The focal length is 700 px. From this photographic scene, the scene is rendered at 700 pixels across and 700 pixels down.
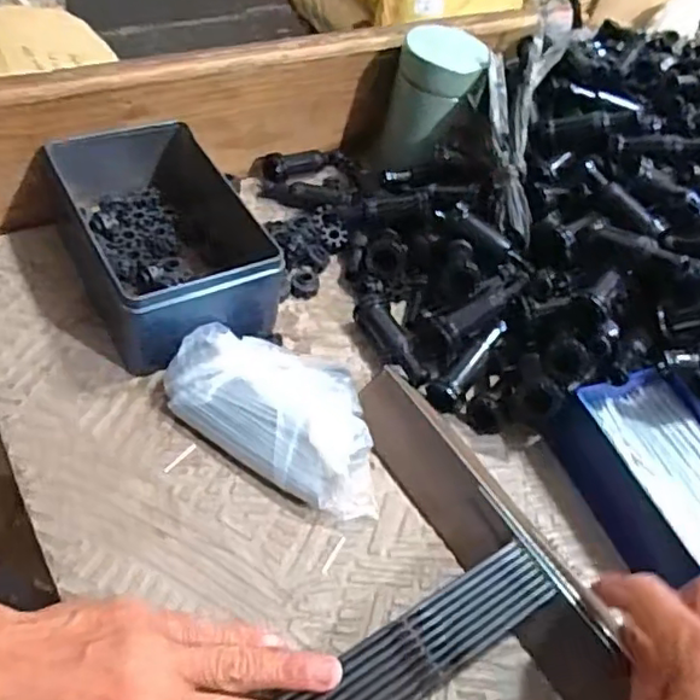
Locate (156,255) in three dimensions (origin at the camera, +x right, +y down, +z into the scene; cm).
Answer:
(-12.4, -6.1, 45.5)

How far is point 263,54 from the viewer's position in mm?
473

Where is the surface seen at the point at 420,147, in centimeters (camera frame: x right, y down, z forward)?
(5.5, -15.6, 53.4)

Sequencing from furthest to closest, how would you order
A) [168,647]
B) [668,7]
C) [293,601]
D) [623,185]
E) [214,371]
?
[668,7], [623,185], [214,371], [293,601], [168,647]

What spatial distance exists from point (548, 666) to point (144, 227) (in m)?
0.35

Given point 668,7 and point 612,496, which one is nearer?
point 612,496

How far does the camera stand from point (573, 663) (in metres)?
0.33

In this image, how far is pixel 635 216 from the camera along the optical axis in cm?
42.8

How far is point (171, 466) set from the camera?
377 mm

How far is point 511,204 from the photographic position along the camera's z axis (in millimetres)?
464

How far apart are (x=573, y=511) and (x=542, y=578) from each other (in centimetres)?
7.4

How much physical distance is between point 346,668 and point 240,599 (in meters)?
0.06

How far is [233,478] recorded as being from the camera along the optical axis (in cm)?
37.8

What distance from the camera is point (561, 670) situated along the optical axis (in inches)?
13.24

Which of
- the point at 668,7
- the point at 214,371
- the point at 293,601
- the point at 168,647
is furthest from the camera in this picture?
the point at 668,7

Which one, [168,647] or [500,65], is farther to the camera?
[500,65]

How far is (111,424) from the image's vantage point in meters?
0.39

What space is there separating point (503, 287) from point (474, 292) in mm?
18

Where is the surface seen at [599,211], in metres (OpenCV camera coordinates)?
(0.158, -0.088, 0.437)

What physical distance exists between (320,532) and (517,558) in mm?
98

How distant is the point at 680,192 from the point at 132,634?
15.42 inches

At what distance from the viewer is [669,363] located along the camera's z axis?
0.39m

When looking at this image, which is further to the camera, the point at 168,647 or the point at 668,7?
the point at 668,7
